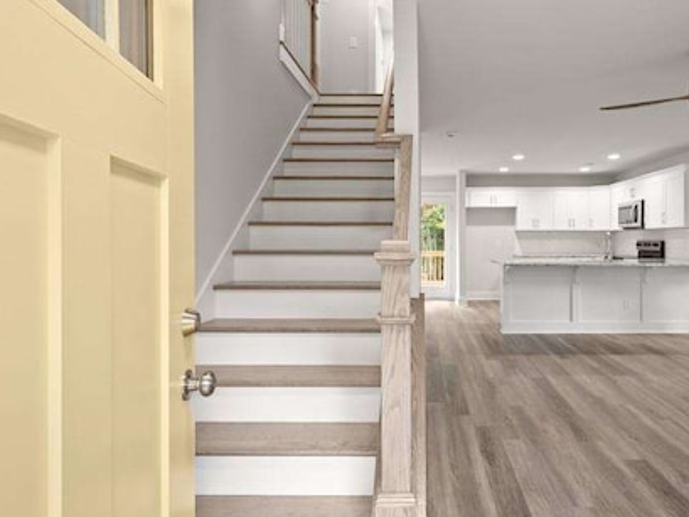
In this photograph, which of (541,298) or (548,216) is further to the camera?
(548,216)

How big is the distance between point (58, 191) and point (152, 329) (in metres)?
0.34

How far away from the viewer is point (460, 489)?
2230 mm

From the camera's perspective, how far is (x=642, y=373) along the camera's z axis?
3869 millimetres

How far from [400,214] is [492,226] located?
737 cm

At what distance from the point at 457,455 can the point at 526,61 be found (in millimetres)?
2638

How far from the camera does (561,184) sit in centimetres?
832

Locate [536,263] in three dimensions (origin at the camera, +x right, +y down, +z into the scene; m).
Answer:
(2.38, 0.06, 5.50)

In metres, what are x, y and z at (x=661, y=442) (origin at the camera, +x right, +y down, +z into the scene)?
(1.86, 1.08, 2.54)

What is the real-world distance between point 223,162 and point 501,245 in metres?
7.09

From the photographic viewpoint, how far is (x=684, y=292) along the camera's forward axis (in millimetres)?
5296

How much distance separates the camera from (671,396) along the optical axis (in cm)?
325

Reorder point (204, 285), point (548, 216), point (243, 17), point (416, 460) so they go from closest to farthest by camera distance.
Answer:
point (416, 460) → point (204, 285) → point (243, 17) → point (548, 216)

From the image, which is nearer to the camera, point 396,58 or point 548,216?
point 396,58

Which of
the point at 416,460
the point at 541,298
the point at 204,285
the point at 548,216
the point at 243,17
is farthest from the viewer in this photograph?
the point at 548,216

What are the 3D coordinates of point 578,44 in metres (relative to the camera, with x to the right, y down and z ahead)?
(1.51, -1.39, 2.77)

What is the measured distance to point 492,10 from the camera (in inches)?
96.4

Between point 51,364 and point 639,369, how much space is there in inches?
181

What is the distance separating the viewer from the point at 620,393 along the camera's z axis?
11.1 feet

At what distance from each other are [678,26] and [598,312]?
394 cm

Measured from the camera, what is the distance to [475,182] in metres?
8.45

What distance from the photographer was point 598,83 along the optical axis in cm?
343
